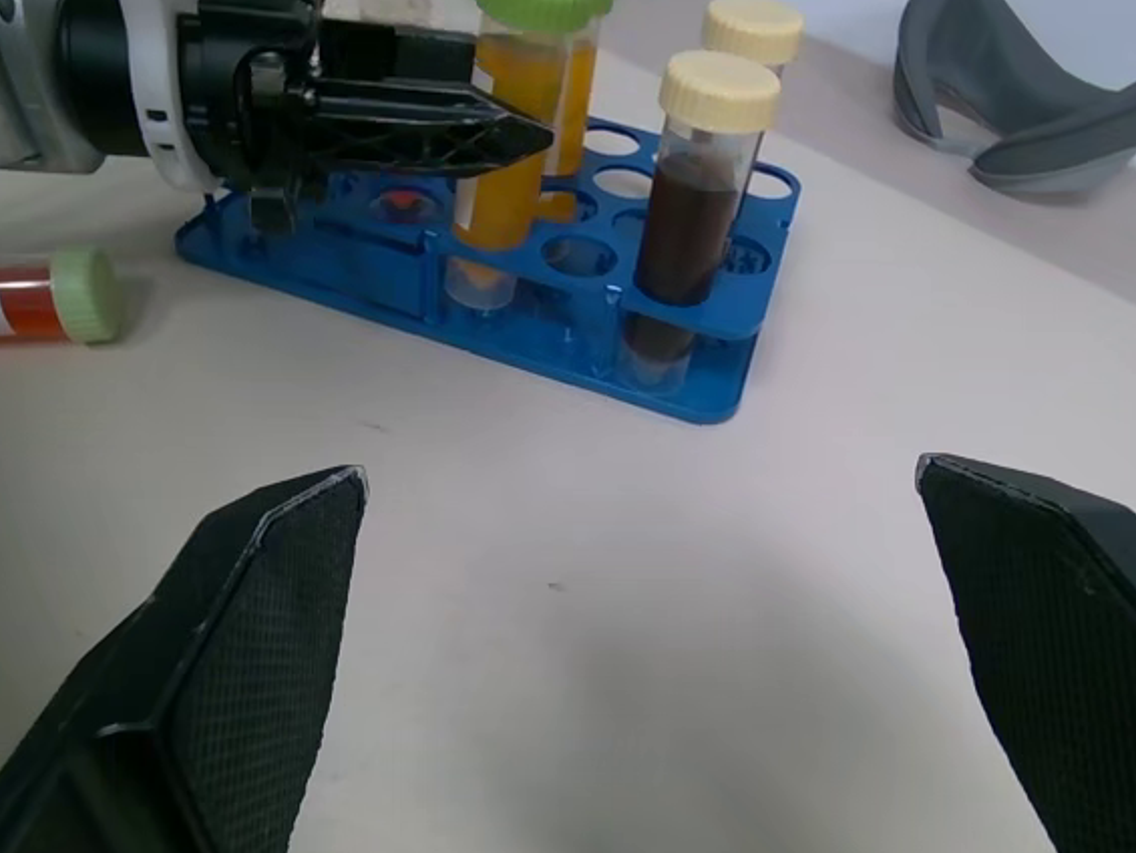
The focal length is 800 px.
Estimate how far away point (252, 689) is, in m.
0.068
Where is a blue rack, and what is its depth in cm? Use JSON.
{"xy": [368, 248], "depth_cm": 29.7}
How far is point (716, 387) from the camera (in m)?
0.303
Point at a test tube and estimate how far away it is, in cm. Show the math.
Pixel: (61, 296)
Edge pixels: (25, 258), (26, 341)
Size in the image = √((26 − 25)² + (341 − 258)²) = 83 px
Real size ≈ 2.8 cm
Depth = focal length × real size ÷ size in the image = 800 × 2.8 ÷ 83 = 27.0 cm
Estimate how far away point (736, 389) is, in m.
0.303
